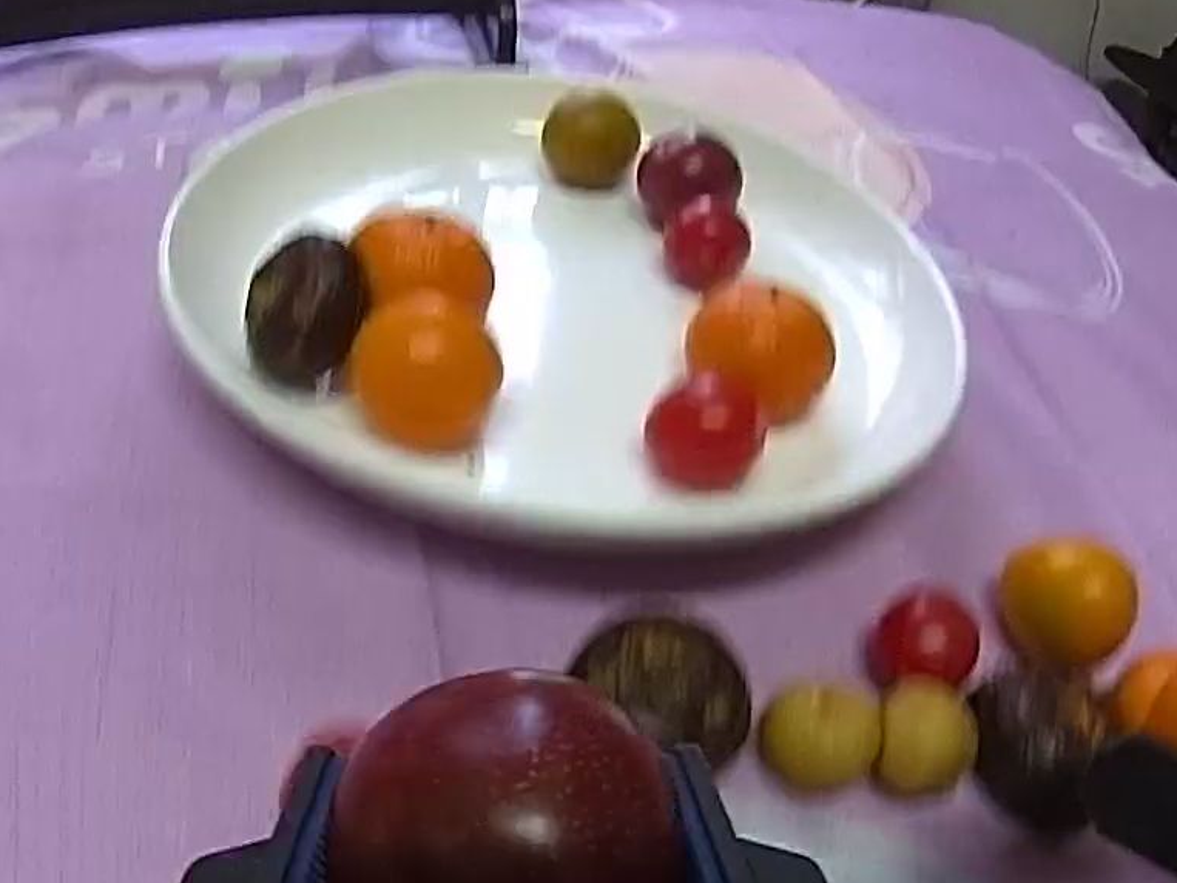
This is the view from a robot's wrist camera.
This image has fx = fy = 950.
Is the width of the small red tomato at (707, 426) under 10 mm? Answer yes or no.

no

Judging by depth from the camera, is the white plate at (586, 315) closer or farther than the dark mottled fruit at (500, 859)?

farther

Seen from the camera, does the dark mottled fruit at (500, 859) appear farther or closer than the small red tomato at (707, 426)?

closer

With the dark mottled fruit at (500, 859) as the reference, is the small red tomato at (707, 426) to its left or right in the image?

right

